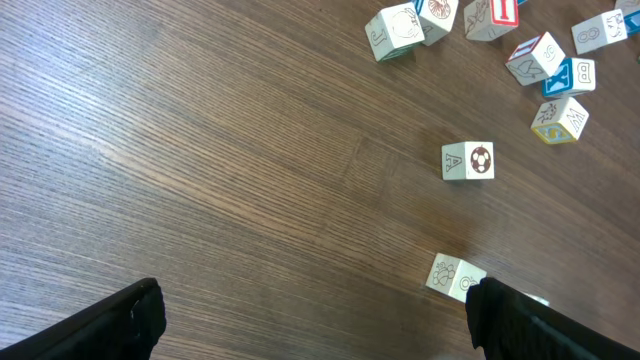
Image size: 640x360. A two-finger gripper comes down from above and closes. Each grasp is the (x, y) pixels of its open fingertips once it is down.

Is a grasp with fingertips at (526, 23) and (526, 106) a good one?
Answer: Yes

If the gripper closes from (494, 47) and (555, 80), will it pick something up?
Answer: No

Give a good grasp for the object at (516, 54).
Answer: [[509, 42], [540, 83]]

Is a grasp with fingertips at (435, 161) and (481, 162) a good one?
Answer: Yes

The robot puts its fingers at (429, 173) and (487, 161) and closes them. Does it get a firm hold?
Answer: Yes

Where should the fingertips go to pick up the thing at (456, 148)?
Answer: [[443, 133], [477, 187]]

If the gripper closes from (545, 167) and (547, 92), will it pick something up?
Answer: No

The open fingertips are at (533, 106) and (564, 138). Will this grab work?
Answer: Yes

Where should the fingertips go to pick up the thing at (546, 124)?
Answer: [[522, 104], [568, 153]]

